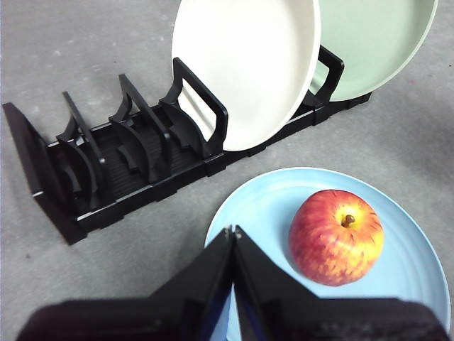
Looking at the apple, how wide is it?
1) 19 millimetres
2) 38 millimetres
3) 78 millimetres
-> 3)
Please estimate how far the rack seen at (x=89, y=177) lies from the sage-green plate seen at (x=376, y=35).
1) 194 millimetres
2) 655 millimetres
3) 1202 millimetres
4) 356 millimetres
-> 4)
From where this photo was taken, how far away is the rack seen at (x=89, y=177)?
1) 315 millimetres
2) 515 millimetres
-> 1)
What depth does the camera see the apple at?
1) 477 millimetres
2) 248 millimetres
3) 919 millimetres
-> 2)
